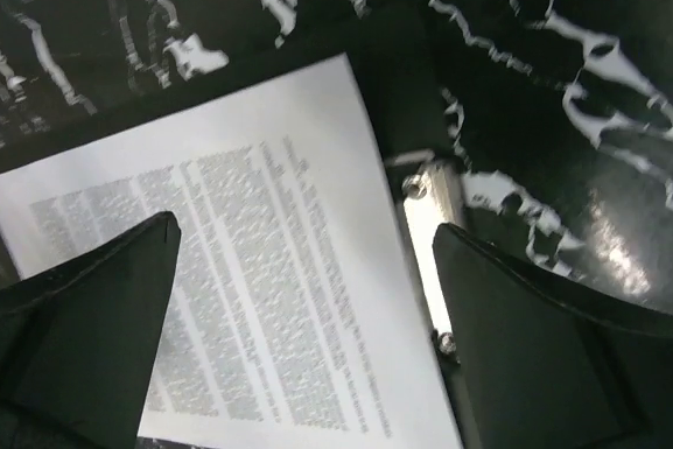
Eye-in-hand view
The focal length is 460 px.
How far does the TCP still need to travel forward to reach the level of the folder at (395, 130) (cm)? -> 5.5 centimetres
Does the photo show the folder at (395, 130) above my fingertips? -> yes
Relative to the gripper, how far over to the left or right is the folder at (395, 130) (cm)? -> 3.9 centimetres to the right
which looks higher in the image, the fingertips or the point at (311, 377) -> the fingertips
